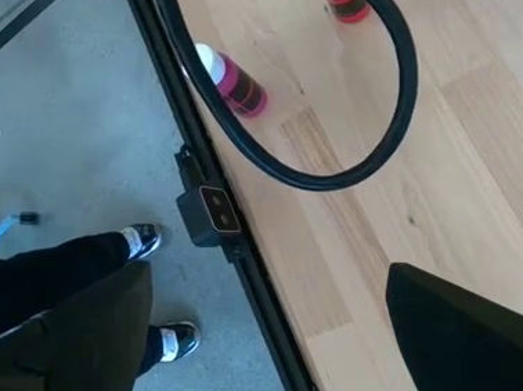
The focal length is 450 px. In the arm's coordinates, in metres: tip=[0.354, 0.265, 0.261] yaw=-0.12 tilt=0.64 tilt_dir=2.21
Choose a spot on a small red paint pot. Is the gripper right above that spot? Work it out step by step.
Small red paint pot: pixel (349, 6)
Going straight down, the gripper lands at: (404, 257)
Error right in the picture: about -0.032 m
Error up in the picture: about 0.200 m
Picture right, in the arm's axes = (cos(yaw), sin(yaw)) = (cos(-0.12), sin(-0.12)) = (0.993, -0.120)
Picture up, in the arm's axes = (-sin(yaw), cos(yaw)) = (0.120, 0.993)
Move = error right * picture right + error up * picture up = -0.032 * (0.993, -0.120) + 0.200 * (0.120, 0.993) = (-0.008, 0.202) m
Goal = tip + move = (0.354, 0.265) + (-0.008, 0.202) = (0.346, 0.467) m
Length of the move = sqrt((-0.008)^2 + 0.202^2) = 0.202 m
Lined up (within 0.02 m)? 0.202 >= 0.02, so no
